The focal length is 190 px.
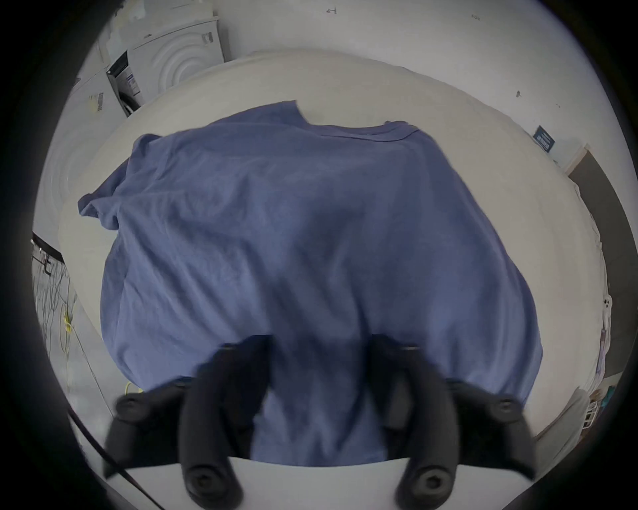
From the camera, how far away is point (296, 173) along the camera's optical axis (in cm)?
16.6

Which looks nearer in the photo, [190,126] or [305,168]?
[305,168]

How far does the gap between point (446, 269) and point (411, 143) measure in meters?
0.15

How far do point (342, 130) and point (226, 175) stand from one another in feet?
0.48

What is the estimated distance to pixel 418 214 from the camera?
16.3 cm

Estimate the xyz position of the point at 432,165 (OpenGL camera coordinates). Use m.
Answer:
(0.131, 0.104, -0.177)

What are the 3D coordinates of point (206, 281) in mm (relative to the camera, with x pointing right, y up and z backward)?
(-102, -23, -148)

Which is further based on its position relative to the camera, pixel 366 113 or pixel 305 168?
pixel 366 113

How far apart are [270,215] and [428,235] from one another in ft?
0.48

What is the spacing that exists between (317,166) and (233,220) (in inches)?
3.71

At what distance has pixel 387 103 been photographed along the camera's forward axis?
0.742 ft

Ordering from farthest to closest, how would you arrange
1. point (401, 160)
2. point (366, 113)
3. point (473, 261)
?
point (366, 113) → point (401, 160) → point (473, 261)

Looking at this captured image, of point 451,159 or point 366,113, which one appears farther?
point 366,113

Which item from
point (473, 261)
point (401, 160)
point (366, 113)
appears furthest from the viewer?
point (366, 113)

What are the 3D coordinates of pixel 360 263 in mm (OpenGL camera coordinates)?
(34, -7, -155)

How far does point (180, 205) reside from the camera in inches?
6.36

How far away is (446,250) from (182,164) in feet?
1.02

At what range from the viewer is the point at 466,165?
17.5 centimetres

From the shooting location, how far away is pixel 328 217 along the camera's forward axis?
158 millimetres

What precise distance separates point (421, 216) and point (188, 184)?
0.25m

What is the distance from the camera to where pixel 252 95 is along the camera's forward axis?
0.778 ft

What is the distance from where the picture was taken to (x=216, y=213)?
0.524ft

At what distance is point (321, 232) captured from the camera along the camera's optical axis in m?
0.16
